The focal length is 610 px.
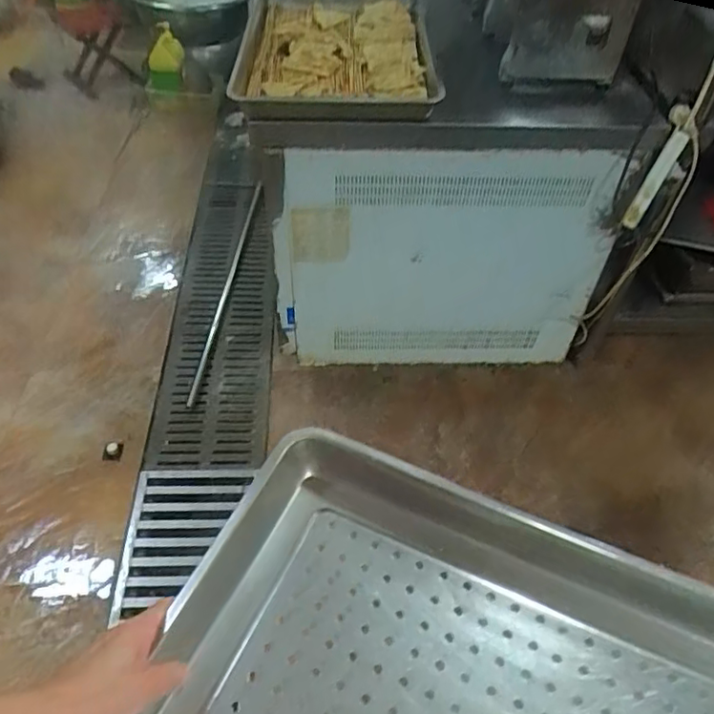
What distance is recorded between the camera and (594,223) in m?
1.34

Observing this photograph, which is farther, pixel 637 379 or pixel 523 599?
pixel 637 379

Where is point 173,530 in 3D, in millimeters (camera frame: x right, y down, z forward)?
(-450, 424, 1493)

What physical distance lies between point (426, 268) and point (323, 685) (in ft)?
3.49

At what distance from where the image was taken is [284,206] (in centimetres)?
129.0

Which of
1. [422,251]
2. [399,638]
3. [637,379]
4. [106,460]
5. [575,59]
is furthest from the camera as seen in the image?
[637,379]

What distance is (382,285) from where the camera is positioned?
1.47m

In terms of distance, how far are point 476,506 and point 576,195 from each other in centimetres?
91.8

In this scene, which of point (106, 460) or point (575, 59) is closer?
point (575, 59)

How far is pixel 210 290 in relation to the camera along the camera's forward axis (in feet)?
6.76

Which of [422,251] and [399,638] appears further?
[422,251]

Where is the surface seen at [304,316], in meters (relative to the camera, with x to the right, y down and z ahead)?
(-0.131, -0.102, 1.539)

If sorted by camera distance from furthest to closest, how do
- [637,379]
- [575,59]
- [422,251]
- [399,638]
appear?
[637,379]
[422,251]
[575,59]
[399,638]

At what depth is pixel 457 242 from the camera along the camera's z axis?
137.9 centimetres

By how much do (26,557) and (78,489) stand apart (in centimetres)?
19.1

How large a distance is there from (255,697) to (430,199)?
101.4 cm

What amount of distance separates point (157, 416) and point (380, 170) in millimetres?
947

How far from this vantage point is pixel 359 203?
1.27 m

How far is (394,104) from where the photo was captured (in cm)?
110.7

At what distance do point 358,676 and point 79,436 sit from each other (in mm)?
1371

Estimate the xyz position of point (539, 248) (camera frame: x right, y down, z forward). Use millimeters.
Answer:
(419, -248, 1398)

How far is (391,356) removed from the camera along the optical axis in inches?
65.84

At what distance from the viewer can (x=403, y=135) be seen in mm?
1151
